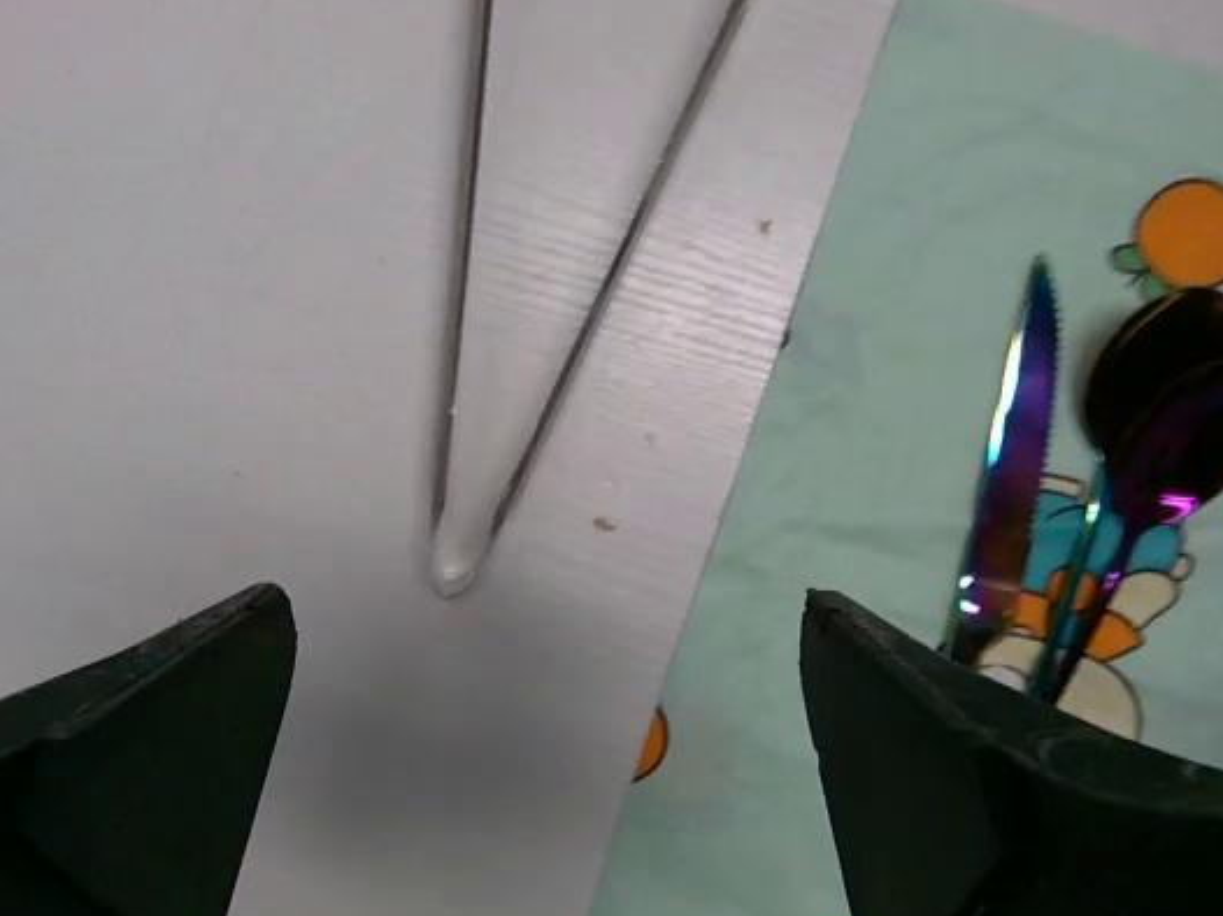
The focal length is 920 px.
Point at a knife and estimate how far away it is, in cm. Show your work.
Position in the image: (993, 566)
Edges: (984, 456), (1043, 469)
Apparent span = √((1043 − 984)² + (469 − 456)²) = 60 px
Real span ≈ 1.9 cm
Distance = focal length × real span ÷ apparent span = 920 × 1.9 ÷ 60 = 29.1 cm
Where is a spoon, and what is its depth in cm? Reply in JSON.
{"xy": [1205, 428], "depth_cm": 26.4}
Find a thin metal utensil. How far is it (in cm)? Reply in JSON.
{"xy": [449, 584], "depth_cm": 28.9}
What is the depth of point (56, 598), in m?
0.289
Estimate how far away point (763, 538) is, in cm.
28.7
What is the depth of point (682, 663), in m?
0.290
